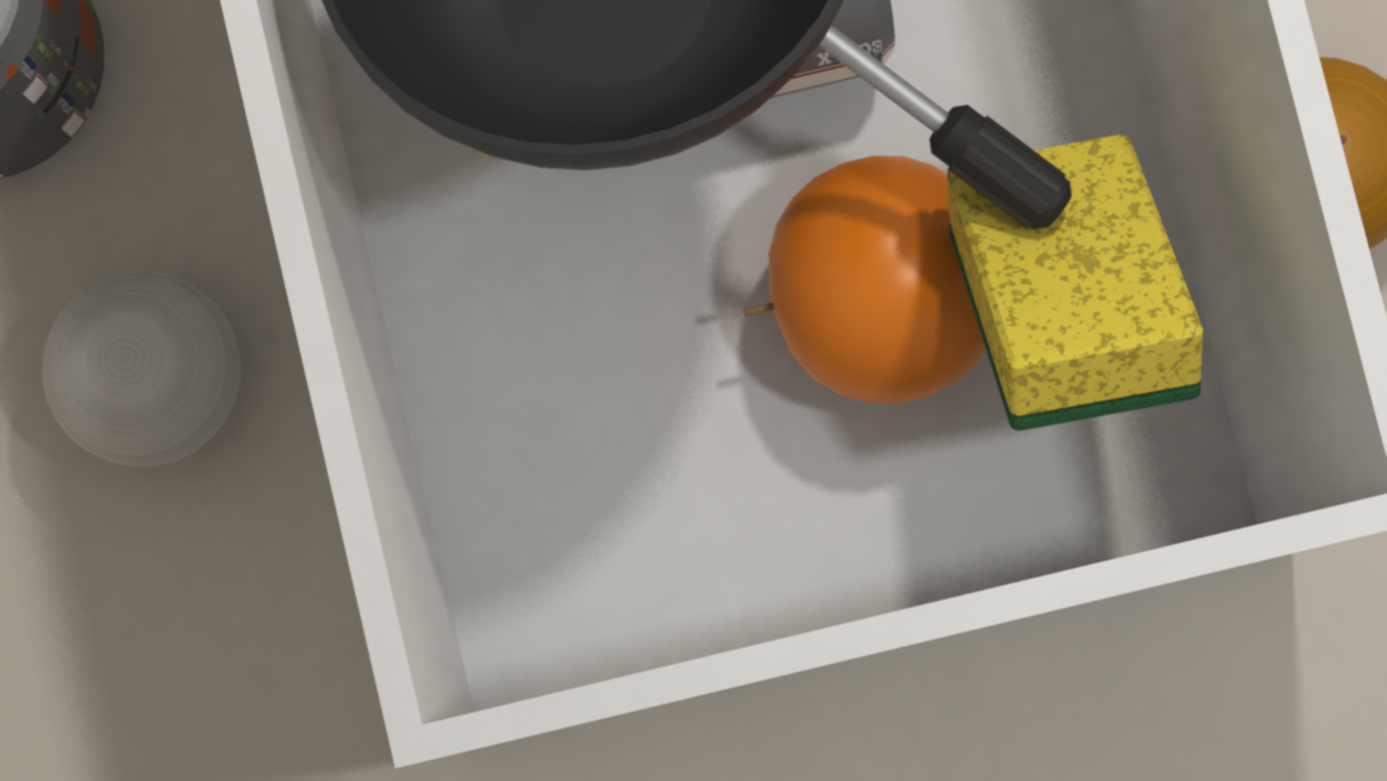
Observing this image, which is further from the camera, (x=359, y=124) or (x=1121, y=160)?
(x=359, y=124)

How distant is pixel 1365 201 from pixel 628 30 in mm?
266

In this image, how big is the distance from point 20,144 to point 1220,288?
0.410 m

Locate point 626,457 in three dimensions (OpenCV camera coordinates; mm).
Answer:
(-23, 23, 1109)

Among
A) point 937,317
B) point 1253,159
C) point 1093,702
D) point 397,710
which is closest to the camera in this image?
point 397,710

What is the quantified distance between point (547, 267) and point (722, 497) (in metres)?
0.102

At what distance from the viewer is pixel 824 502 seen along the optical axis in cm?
110.8

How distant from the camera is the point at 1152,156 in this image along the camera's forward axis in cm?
111.9

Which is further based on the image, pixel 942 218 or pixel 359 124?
pixel 359 124

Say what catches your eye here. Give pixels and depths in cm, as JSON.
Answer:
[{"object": "sponge", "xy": [1080, 294], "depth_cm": 97.3}]

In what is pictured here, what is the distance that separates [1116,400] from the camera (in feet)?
3.200

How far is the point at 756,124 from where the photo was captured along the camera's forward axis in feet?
3.677

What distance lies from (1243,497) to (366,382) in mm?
325

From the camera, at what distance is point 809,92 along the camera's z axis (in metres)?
1.122

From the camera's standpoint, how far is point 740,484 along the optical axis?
1109mm

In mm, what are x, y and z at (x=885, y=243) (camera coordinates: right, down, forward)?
(62, -48, 1033)

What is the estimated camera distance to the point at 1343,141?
104.7 centimetres

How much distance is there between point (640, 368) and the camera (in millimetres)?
1112
